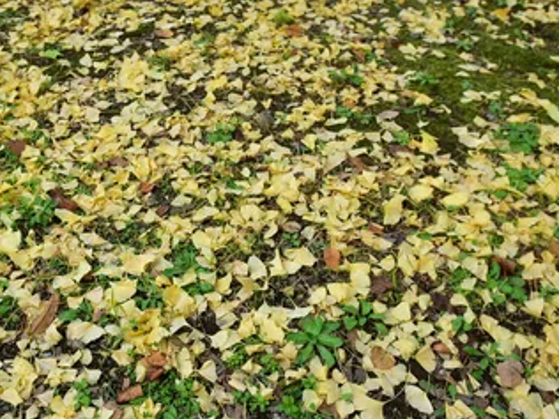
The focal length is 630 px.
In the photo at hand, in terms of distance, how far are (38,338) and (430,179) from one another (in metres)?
1.91

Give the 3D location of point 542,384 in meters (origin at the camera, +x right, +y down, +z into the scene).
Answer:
(0.91, 0.61, 2.40)

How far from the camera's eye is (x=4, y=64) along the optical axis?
12.0ft

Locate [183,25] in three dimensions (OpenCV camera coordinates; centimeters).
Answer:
(-64, -122, 413)

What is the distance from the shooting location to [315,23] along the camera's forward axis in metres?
4.26

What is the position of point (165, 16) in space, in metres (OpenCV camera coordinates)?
(-0.77, -1.31, 4.19)

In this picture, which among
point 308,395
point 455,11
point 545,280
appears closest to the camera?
point 308,395

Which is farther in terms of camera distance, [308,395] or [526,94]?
[526,94]

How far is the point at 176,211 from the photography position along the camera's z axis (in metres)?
2.90

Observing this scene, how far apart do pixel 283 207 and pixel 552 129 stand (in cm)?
155

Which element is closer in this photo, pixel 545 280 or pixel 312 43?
pixel 545 280

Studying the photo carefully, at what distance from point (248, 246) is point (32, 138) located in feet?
4.36

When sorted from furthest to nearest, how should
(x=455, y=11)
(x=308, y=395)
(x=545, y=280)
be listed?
1. (x=455, y=11)
2. (x=545, y=280)
3. (x=308, y=395)

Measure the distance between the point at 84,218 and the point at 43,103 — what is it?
0.98 metres

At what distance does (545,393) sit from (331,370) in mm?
734

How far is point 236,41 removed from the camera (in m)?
4.00

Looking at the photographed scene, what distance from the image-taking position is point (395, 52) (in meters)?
4.02

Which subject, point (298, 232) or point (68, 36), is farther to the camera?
point (68, 36)

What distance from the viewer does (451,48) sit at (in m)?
4.09

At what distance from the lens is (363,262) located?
275cm

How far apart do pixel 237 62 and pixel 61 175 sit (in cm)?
135

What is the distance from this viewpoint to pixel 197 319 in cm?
249

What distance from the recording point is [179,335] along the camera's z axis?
7.97ft
